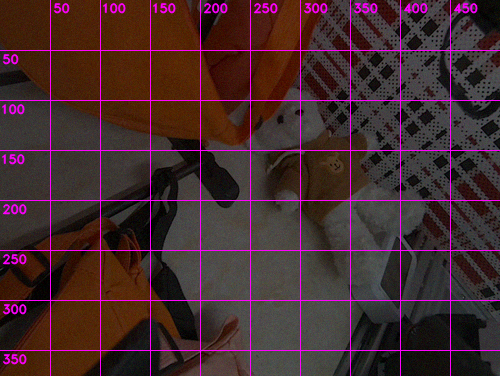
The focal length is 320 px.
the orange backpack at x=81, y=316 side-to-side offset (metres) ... 0.165 to the left
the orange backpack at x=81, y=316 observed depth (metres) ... 0.260
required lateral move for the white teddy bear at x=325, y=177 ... right
